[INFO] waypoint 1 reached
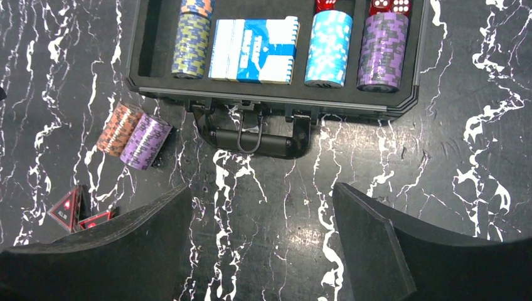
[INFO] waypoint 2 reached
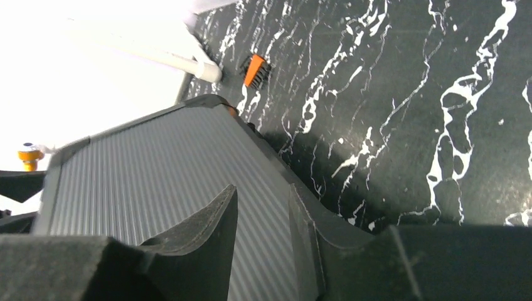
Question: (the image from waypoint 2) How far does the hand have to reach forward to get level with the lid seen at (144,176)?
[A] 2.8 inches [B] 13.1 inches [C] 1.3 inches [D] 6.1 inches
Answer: [A] 2.8 inches

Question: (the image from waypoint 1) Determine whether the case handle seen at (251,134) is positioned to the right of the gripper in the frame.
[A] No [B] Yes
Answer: [A] No

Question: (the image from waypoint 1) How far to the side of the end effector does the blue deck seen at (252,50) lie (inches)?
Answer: Left 0.4 inches

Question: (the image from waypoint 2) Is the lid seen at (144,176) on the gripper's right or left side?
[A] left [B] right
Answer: [A] left

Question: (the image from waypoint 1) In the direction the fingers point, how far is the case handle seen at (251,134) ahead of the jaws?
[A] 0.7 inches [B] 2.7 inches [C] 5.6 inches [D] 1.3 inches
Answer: [C] 5.6 inches

